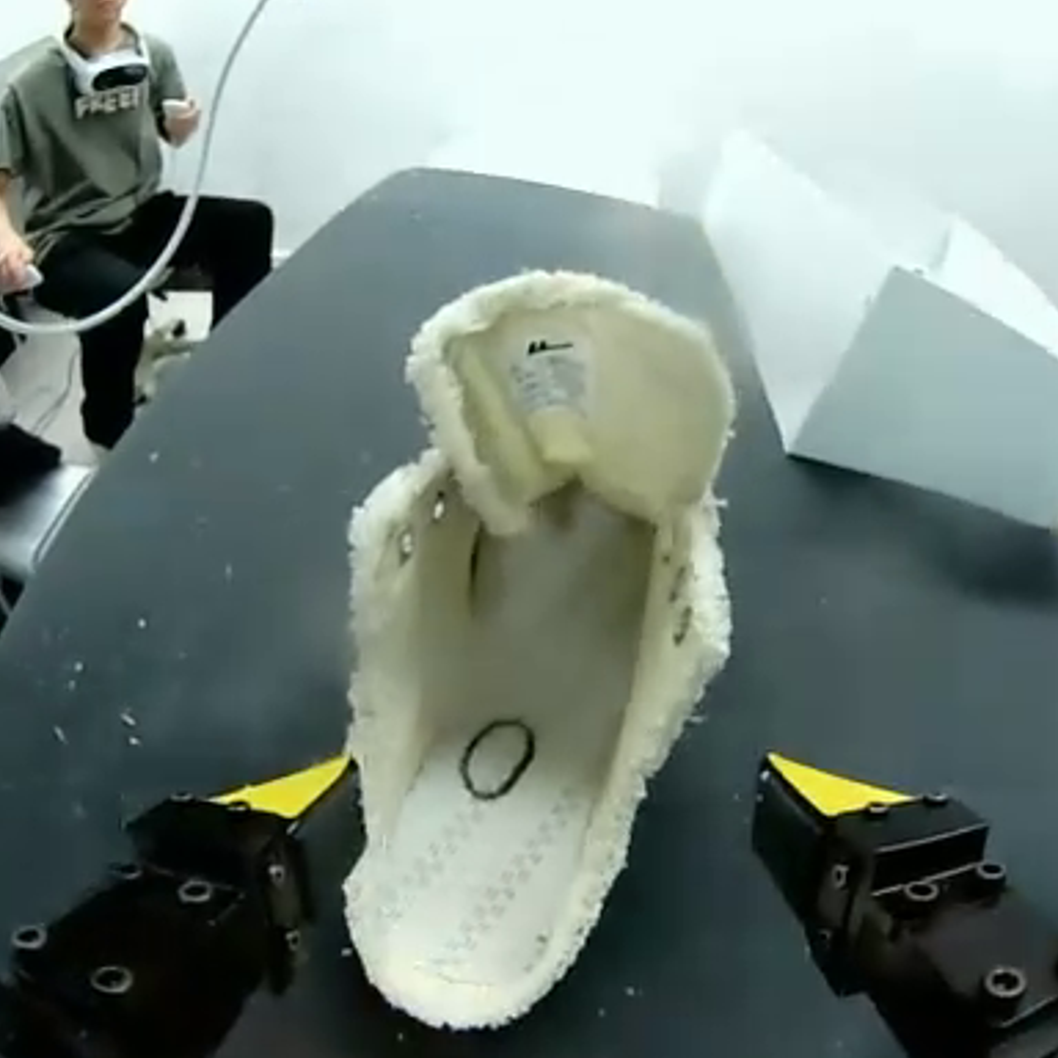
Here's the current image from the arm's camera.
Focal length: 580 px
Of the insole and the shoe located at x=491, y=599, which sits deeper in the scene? the shoe
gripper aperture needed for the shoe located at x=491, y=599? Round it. 9 centimetres
